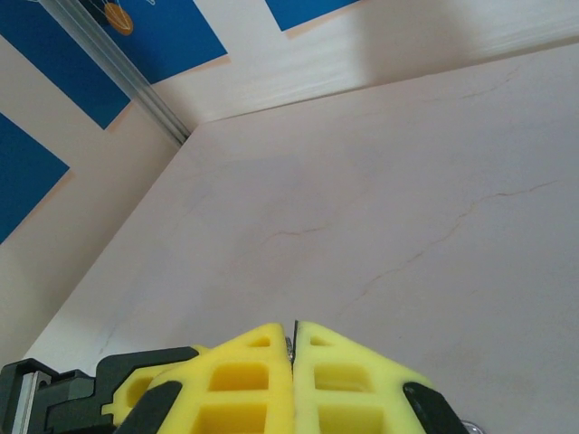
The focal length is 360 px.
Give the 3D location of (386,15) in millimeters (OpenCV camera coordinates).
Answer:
(135, -274, 480)

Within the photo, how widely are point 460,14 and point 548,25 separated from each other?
99 mm

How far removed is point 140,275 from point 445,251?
1.480 ft

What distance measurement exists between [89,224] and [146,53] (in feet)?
1.20

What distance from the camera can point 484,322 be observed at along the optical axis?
0.27 meters

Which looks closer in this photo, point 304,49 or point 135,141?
point 304,49

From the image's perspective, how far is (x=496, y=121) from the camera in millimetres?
394

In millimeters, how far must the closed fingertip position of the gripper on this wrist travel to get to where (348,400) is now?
36

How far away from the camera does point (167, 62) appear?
28.17 inches

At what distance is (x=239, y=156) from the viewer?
2.116 feet

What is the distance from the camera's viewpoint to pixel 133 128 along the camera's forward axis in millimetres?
788

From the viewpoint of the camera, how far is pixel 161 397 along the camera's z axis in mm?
59

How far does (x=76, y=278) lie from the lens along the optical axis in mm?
689

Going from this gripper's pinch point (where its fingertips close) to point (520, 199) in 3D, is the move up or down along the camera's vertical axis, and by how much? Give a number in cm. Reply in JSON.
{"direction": "up", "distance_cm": 5.0}

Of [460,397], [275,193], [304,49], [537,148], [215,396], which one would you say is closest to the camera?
[215,396]

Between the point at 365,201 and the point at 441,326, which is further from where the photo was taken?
the point at 365,201

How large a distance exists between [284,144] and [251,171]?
2.82 inches

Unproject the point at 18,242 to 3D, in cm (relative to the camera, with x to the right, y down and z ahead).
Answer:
(-47.2, 4.5, 61.7)

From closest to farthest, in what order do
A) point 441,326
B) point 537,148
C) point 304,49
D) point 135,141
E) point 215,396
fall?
point 215,396, point 441,326, point 537,148, point 304,49, point 135,141

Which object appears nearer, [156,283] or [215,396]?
[215,396]

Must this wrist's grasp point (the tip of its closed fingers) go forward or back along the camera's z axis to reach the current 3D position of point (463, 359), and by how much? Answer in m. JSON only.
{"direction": "forward", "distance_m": 0.172}

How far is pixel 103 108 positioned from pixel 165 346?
1.783ft

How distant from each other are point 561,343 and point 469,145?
0.22 m

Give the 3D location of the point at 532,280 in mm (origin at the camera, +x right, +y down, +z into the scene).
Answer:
(192, 50, 276)

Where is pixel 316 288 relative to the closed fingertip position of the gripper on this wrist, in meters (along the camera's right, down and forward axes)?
(0.029, 0.042, 0.281)

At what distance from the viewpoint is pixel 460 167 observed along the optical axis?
379 mm

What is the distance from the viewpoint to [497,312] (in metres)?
0.28
